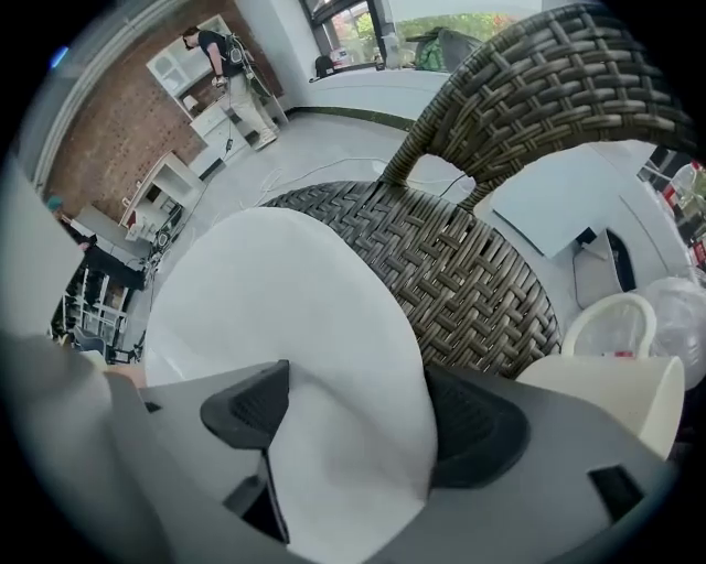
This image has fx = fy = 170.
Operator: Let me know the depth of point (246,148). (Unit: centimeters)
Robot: 158.6 cm
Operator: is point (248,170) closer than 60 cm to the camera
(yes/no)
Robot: No
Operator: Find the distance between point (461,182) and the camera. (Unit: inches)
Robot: 23.8 in
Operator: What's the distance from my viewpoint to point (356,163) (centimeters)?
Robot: 81.2 cm
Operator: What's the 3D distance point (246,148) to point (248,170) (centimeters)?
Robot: 91.9 cm
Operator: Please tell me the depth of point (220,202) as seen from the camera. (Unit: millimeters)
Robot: 1144 mm
